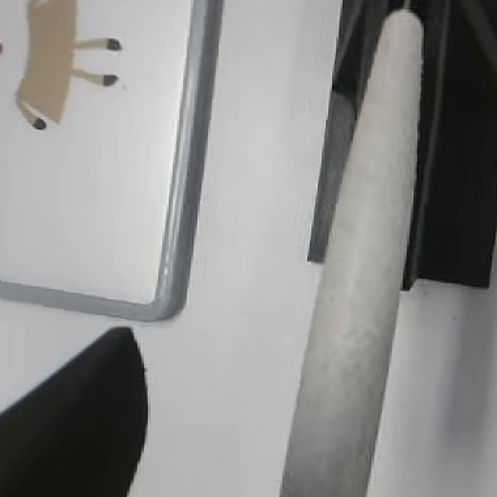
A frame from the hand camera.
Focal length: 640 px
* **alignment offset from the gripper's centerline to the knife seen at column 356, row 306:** 0.5cm right; 0.6cm up
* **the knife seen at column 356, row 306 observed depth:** 13.3cm
